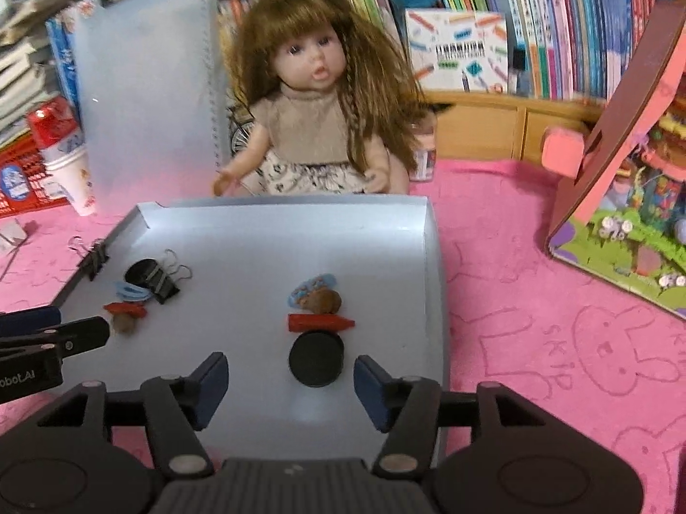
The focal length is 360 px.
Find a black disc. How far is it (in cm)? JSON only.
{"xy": [316, 359], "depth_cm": 21.6}
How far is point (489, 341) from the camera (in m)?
0.214
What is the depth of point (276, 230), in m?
0.330
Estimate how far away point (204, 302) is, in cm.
27.9
